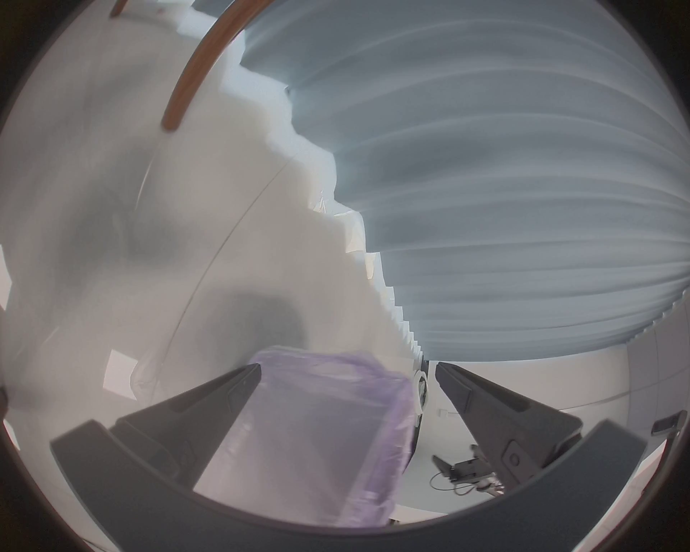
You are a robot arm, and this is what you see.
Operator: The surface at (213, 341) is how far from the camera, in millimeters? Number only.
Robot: 218
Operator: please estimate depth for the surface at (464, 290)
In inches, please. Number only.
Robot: 27.3
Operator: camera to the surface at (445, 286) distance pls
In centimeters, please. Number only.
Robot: 70.6
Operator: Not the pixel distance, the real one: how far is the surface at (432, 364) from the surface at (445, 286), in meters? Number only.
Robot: 1.623
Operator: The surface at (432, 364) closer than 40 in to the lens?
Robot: No
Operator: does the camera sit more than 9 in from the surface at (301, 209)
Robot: Yes
